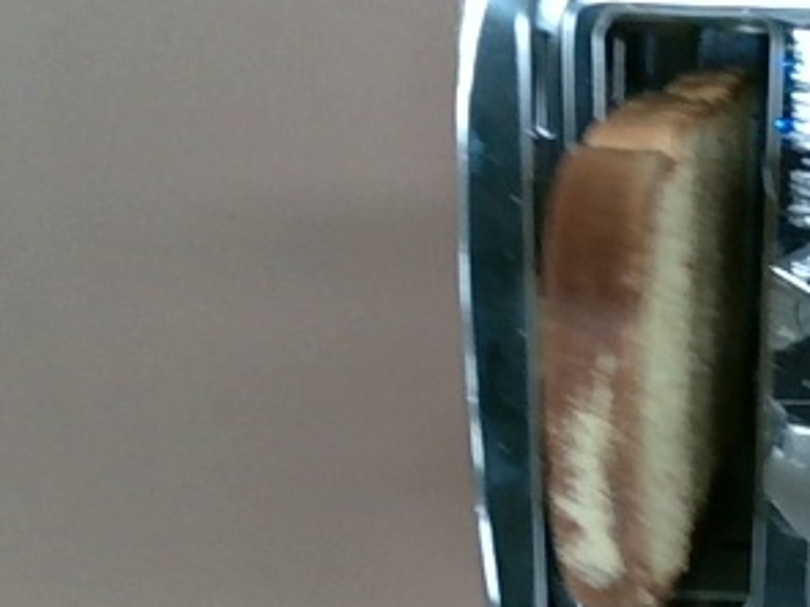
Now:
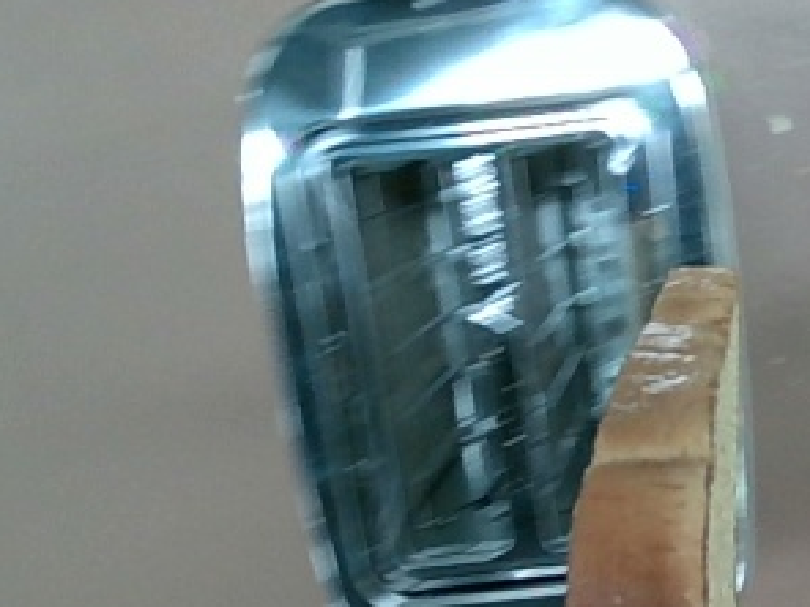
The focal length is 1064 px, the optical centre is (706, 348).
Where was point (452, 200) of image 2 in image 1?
[768, 95]
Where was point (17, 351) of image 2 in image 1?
[95, 203]
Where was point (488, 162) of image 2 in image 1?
out of view
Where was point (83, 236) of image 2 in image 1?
[188, 68]
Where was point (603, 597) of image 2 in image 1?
moved
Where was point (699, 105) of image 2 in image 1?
out of view
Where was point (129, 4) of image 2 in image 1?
out of view
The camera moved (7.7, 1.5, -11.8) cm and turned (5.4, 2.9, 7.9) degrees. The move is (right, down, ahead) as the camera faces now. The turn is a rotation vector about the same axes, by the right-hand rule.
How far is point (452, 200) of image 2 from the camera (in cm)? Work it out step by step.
Same point in image 1: (768, 95)
Lens distortion: small
With the camera's turn undone = (768, 95) rotated by (-5.4, -2.9, -7.9) degrees = (686, 197)
Parallax in x = 686 - 452 = 234 px
Pixels from centre = 686 - 706 = -20 px
Depth = (focal length * move right - pixels from centre * move ahead) / parallax = (1064 * 7.7 - (-20) * (-11.8)) / 234 = (8192.8 - 236) / 234 = 7956.8 / 234 = 34.0 cm
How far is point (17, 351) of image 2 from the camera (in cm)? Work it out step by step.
Same point in image 1: (95, 203)
Lens distortion: too large to triangulate
Depth: about 53.3 cm
